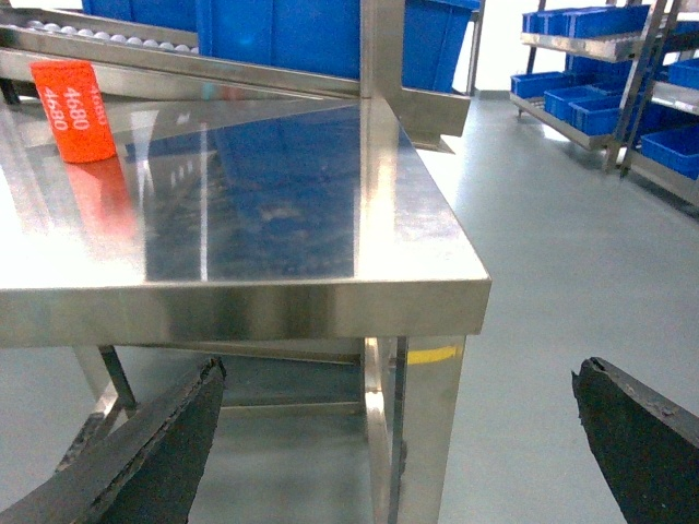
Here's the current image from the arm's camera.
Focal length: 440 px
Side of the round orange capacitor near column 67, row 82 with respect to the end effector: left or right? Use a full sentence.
To line up with the round orange capacitor near column 67, row 82, the gripper must shift left.
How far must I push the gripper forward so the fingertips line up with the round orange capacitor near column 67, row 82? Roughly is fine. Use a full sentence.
The round orange capacitor near column 67, row 82 lies ahead of the gripper tips, along the gripper axis, by 0.33 metres.
